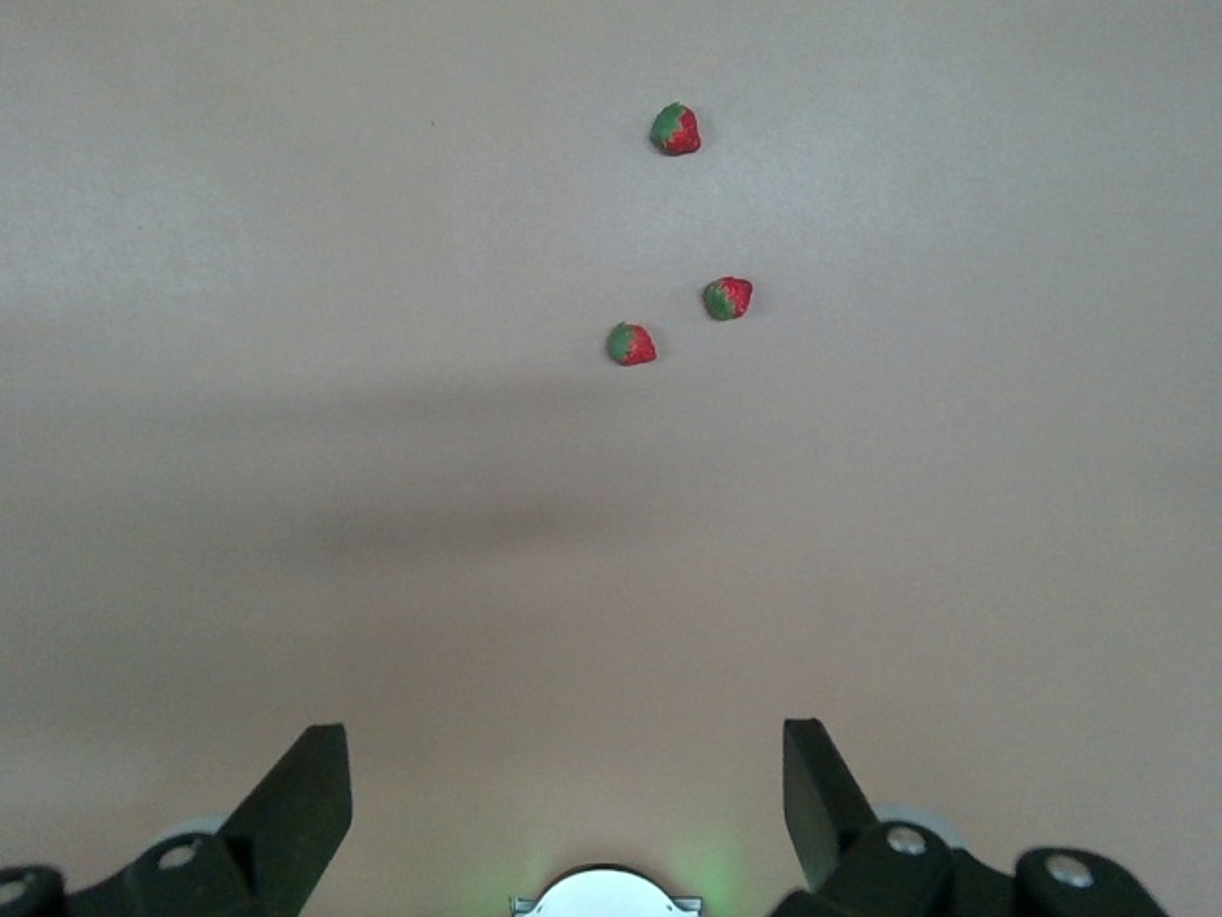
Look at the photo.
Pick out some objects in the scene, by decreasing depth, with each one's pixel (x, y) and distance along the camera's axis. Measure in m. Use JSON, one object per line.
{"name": "red strawberry", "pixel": [627, 344], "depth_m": 0.575}
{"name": "red strawberry", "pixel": [724, 298], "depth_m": 0.560}
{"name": "red strawberry", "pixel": [674, 130], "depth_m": 0.524}

